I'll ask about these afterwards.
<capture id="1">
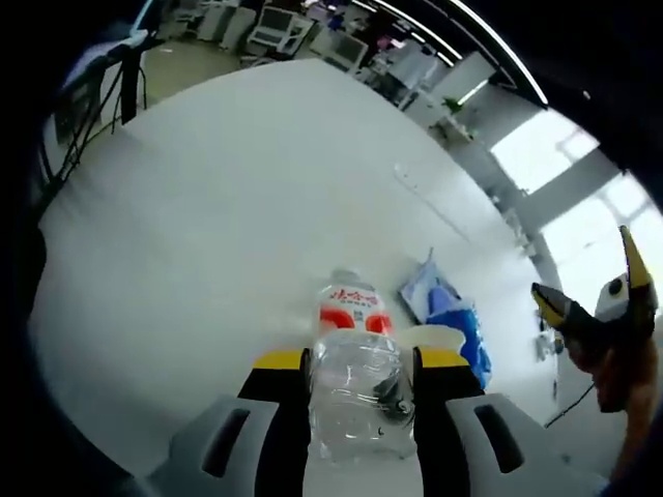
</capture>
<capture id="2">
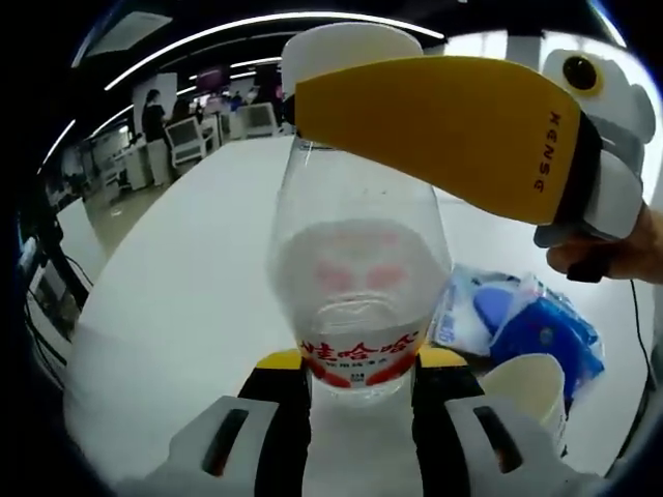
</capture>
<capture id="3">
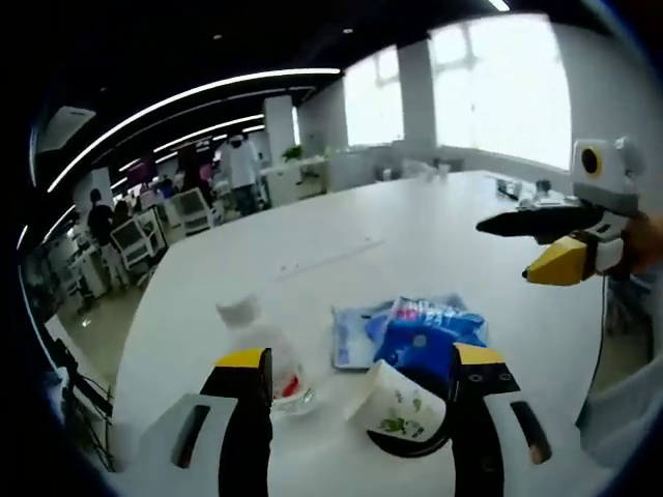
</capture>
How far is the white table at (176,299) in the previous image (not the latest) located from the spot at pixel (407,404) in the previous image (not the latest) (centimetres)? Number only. 24.2
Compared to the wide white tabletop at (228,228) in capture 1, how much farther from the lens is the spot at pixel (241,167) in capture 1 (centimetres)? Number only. 3.8
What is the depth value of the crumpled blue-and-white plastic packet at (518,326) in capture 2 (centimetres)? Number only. 14.3
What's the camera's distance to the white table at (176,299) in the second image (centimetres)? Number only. 17.7
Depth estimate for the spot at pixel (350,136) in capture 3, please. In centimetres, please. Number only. 408.2
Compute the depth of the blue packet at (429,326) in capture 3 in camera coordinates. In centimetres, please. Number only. 24.8
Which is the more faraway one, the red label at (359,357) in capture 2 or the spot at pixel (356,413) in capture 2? spot at pixel (356,413) in capture 2
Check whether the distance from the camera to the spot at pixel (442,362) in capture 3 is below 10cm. No
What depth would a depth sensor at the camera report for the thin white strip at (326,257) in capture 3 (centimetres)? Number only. 53.2
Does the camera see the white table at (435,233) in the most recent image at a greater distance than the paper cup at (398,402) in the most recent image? Yes
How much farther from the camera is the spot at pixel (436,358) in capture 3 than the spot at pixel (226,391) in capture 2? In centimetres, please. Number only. 10.9
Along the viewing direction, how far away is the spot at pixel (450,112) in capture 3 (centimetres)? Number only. 219.2
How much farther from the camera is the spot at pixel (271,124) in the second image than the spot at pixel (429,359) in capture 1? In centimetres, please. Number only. 186.2
